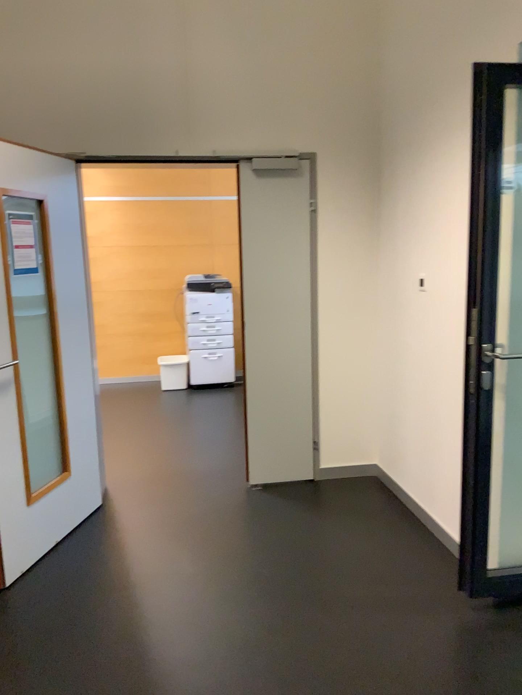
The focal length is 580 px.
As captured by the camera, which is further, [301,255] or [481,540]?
[301,255]

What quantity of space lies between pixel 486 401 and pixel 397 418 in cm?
137

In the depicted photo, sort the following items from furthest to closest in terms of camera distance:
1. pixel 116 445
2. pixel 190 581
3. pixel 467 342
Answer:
1. pixel 116 445
2. pixel 190 581
3. pixel 467 342

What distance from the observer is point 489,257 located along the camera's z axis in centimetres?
203

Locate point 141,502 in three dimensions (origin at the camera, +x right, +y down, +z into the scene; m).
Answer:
(-0.70, 0.96, 3.42)

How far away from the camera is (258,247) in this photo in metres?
3.44

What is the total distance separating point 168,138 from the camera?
3268 millimetres

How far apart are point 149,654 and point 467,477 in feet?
4.45

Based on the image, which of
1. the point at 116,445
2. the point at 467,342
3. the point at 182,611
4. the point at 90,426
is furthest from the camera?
the point at 116,445

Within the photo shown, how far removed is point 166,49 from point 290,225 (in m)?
1.20

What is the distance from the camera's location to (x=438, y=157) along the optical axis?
2756mm

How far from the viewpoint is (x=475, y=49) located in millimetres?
2369

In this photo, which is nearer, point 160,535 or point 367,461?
point 160,535

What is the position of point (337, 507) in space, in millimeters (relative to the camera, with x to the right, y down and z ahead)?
(442, 961, 3307)

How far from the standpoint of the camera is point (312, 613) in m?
2.32

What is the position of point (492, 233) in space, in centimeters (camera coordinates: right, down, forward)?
(81, -37, 202)

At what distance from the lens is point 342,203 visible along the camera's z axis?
349 cm

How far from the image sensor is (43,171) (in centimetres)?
282

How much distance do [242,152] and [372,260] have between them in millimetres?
1033

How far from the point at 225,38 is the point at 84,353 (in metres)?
1.93

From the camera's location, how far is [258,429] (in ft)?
11.8

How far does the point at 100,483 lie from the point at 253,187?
1.97m

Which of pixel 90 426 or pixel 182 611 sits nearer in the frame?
pixel 182 611
